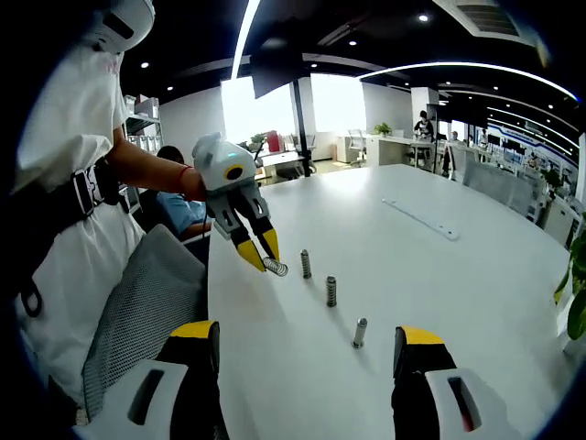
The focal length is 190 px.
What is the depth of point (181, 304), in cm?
28.3
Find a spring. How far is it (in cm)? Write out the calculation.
Position in the image: (276, 266)
Endpoints: (262, 260), (287, 272)
Apparent size = √((287 − 262)² + (272 − 260)²) = 28 px
Physical size ≈ 3.7 cm
Depth = focal length × physical size / apparent size = 190 × 3.7 / 28 = 25.1 cm
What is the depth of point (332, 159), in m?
4.854
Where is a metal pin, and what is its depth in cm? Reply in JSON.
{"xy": [361, 325], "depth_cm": 19.9}
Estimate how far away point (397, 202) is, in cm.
60.6
